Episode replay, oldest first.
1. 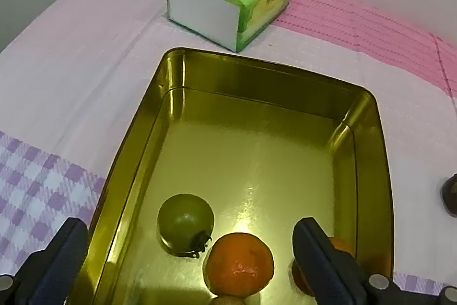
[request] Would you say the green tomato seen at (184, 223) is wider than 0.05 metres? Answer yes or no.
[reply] no
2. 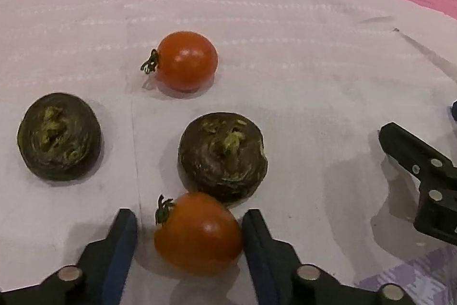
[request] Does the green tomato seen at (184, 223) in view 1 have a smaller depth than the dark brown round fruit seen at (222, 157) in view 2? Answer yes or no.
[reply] no
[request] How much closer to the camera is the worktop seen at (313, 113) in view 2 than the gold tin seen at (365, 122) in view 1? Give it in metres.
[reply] 0.055 metres
